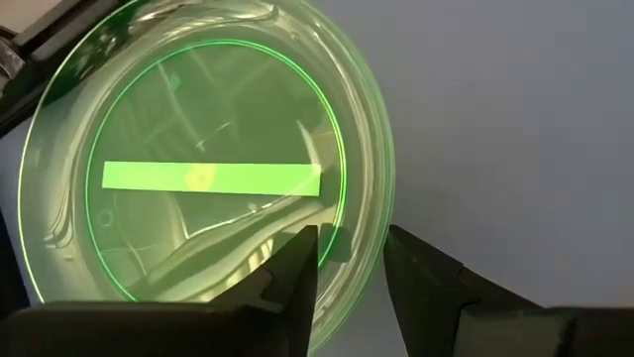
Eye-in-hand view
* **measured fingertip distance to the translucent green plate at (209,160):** 2.6 inches
